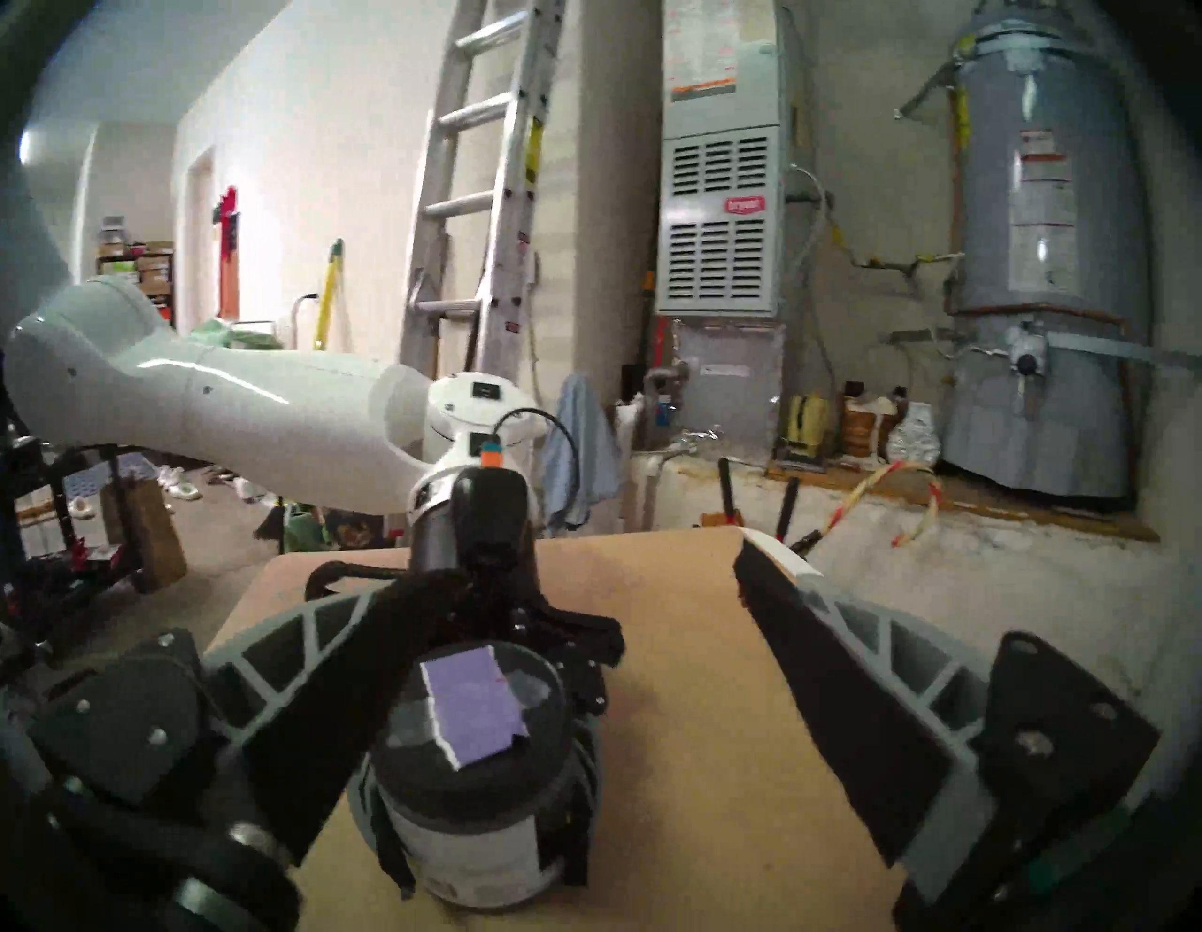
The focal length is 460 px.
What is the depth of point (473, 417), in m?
0.291
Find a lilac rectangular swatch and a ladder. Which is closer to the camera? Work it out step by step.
Lilac rectangular swatch: pixel (473, 703), depth ≈ 14.0 cm
Ladder: pixel (494, 312), depth ≈ 121.6 cm
Comparison: 14.0 < 121.6
Closer: lilac rectangular swatch
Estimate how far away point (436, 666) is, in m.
0.153
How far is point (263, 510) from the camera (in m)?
2.436
